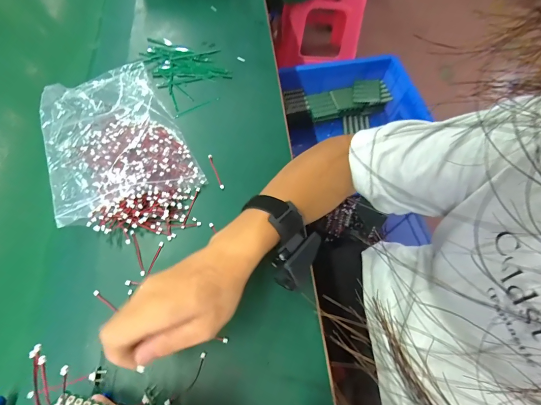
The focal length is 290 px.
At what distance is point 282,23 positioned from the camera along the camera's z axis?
136.3 centimetres

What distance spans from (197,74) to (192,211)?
0.819ft

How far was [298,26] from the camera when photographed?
122.8 centimetres

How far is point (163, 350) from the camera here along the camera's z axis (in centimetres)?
22.6

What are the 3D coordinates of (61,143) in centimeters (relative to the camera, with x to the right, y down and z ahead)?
(-28.3, -8.0, 39.5)

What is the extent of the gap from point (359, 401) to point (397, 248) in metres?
0.244

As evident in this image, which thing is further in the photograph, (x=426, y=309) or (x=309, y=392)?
(x=426, y=309)

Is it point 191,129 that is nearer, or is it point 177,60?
point 191,129

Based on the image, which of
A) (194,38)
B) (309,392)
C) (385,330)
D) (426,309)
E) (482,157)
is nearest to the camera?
(482,157)

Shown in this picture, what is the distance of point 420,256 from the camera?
0.492 m

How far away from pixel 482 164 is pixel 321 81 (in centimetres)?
74.1

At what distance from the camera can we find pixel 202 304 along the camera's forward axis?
0.750ft

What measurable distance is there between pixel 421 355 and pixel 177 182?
41.1 cm

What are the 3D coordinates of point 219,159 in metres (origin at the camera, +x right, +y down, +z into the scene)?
(-0.078, -0.066, 0.444)

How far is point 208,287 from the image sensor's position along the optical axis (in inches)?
9.25

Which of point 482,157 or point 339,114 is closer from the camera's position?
point 482,157

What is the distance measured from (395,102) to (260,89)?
1.966 feet

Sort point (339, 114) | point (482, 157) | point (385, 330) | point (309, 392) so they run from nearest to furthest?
point (482, 157) → point (309, 392) → point (385, 330) → point (339, 114)

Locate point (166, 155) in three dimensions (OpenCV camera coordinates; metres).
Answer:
(-0.138, -0.062, 0.387)

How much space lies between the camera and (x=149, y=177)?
358mm

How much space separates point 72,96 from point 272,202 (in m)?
0.352

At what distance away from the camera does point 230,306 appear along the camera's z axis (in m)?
0.243

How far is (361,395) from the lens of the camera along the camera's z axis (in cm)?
42.1
